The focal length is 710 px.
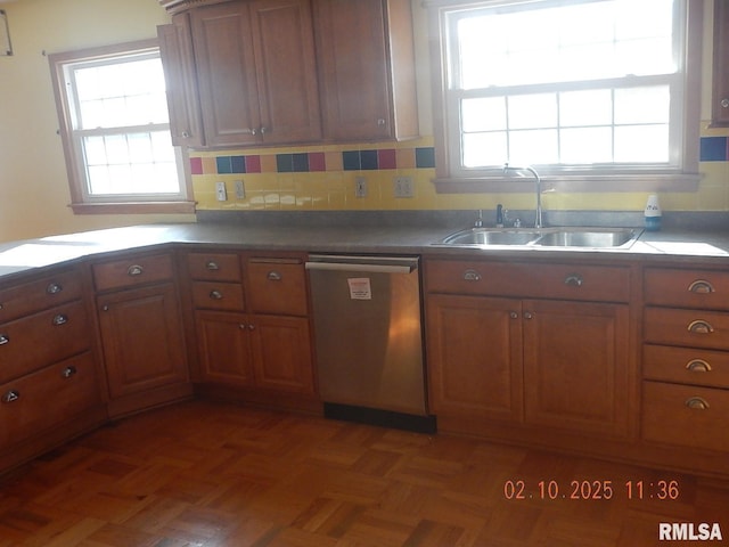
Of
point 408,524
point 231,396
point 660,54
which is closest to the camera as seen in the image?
point 408,524

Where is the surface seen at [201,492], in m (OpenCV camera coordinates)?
(-0.63, 0.84, 2.72)

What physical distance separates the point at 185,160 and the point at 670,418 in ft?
9.47

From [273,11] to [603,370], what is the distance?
2149 mm

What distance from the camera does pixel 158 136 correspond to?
420 cm

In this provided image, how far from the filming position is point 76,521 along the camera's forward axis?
258cm

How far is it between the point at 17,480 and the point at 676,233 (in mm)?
2866

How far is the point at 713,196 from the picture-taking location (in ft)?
9.53

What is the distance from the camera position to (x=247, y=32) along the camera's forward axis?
3369 mm

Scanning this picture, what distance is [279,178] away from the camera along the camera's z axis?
3855 millimetres

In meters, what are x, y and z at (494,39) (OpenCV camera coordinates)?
(0.60, -1.07, 3.25)

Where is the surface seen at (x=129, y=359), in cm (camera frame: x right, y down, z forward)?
(-113, 41, 342)

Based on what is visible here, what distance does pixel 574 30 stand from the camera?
121 inches

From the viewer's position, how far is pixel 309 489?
8.84 feet

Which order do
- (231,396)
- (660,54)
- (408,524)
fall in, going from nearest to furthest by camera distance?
(408,524) → (660,54) → (231,396)

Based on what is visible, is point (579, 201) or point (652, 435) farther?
point (579, 201)

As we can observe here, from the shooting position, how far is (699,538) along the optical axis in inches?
88.7

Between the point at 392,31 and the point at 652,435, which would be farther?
the point at 392,31

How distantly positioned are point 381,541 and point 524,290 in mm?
1074

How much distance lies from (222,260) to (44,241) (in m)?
1.06

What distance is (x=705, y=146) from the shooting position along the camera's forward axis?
9.48 feet

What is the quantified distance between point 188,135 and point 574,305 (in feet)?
7.04
